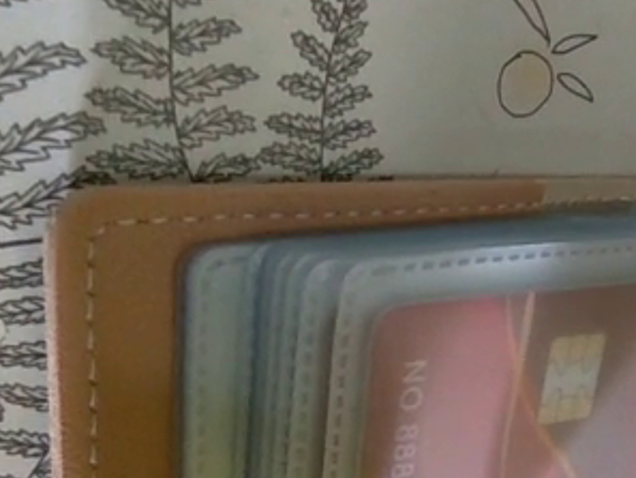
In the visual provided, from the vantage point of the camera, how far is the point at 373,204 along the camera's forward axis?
0.092 metres

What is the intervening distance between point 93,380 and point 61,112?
0.99 inches

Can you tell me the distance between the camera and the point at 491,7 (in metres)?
0.096

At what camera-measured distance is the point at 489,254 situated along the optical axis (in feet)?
0.276

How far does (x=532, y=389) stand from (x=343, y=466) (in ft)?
0.078

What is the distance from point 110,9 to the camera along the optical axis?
0.252ft

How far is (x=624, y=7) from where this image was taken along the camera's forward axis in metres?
0.106

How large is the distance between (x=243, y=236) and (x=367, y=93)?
0.069 feet

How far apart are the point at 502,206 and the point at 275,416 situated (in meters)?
0.038

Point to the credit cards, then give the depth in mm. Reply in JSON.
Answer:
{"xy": [519, 436], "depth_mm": 92}

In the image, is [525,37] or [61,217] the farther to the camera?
[525,37]

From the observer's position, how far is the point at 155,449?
85 mm

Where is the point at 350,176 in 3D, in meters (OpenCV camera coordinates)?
(0.004, -0.007, 0.093)

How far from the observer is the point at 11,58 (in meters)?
0.074

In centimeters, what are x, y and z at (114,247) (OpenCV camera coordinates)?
(-1.9, 0.1, 7.9)

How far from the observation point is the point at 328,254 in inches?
3.13
